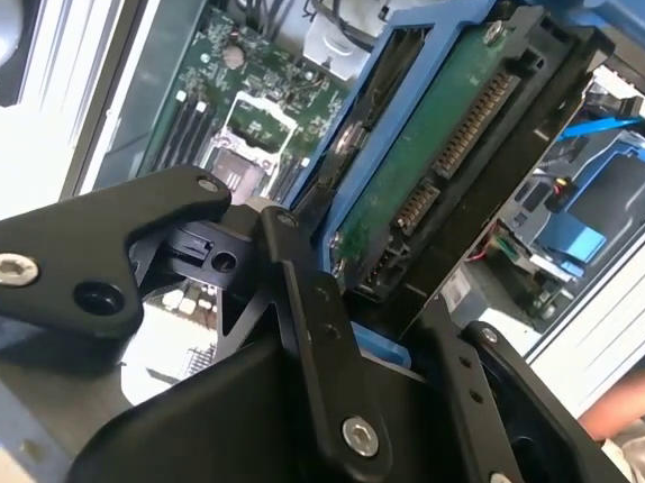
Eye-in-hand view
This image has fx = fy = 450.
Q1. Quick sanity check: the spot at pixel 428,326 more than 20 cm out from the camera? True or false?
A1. False.

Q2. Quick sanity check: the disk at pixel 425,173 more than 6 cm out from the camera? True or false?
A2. True.

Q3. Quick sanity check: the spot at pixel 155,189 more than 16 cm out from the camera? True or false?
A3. False.

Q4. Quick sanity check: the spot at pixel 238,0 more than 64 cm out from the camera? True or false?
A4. False.

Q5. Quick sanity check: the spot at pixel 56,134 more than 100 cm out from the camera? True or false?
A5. False.

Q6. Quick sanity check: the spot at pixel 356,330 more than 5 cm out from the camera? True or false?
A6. True.

